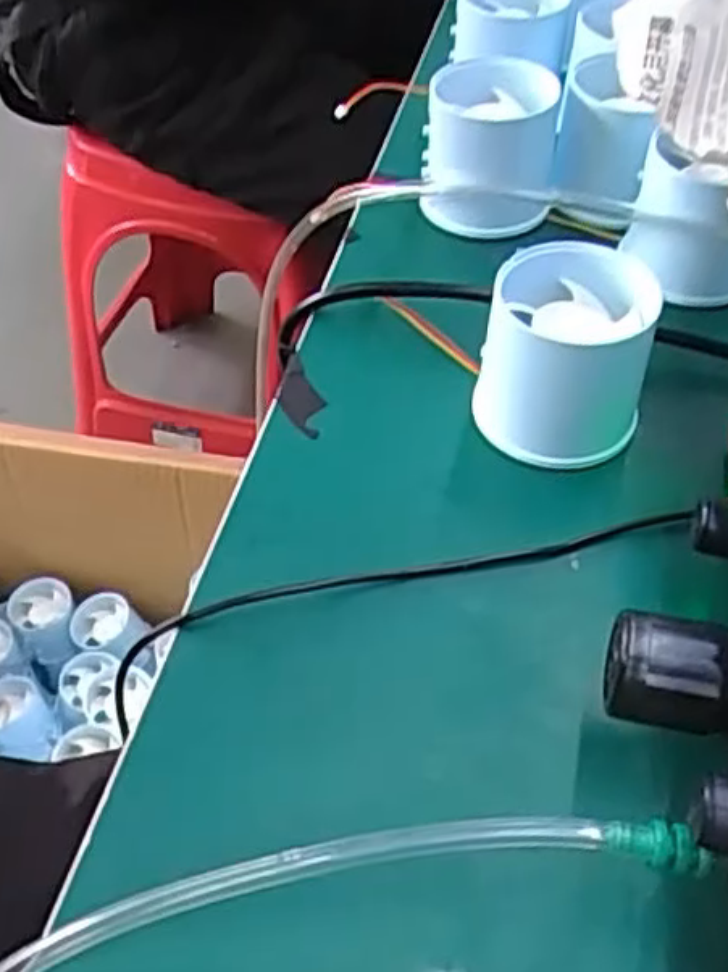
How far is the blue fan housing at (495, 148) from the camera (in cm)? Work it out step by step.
Edge pixels: (490, 56), (490, 240)
Actual span ≈ 7.7 cm
Span in pixels = 240 - 56 = 184 px
Focal length ≈ 1020 px
Distance = focal length * actual span / span in pixels = 1020 * 7.7 / 184 = 42.7 cm
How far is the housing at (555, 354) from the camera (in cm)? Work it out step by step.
Edge pixels: (589, 242), (541, 467)
Actual span ≈ 7.6 cm
Span in pixels = sqrt((589 - 541)^2 + (467 - 242)^2) = 230 px
Distance = focal length * actual span / span in pixels = 1020 * 7.6 / 230 = 33.7 cm
